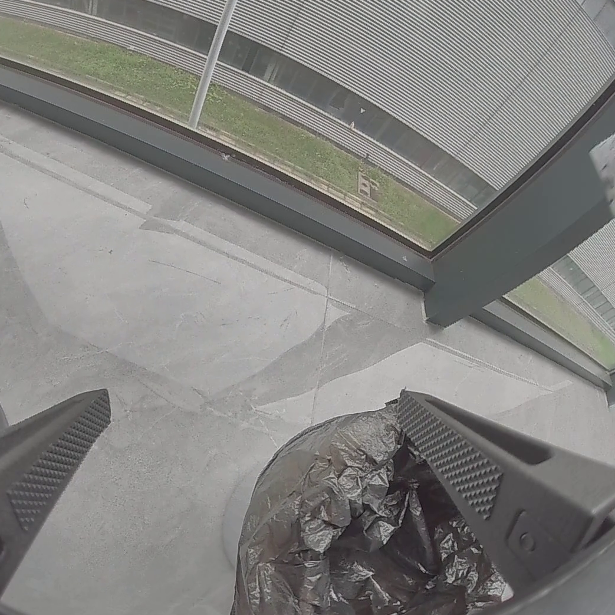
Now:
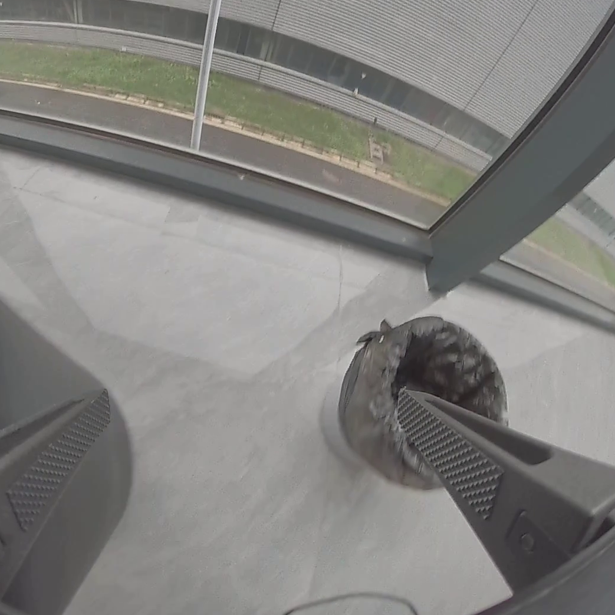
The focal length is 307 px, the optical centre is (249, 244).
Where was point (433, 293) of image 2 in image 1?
[430, 326]
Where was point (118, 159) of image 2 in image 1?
[86, 115]
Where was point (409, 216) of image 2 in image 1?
[412, 235]
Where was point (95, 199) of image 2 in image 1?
[50, 156]
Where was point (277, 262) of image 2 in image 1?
[254, 263]
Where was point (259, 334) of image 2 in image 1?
[219, 348]
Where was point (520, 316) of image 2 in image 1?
[516, 362]
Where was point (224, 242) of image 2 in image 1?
[193, 229]
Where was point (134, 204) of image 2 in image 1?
[94, 168]
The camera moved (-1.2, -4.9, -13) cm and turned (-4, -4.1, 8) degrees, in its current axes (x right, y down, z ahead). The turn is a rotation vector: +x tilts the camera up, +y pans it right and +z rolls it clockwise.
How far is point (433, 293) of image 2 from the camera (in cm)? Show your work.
Match in image 1: (430, 326)
Lens distortion: too large to triangulate
Estimated depth ≈ 72.8 cm
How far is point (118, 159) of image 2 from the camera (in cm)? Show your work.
Match in image 1: (86, 115)
Lens distortion: too large to triangulate
Estimated depth ≈ 67.4 cm
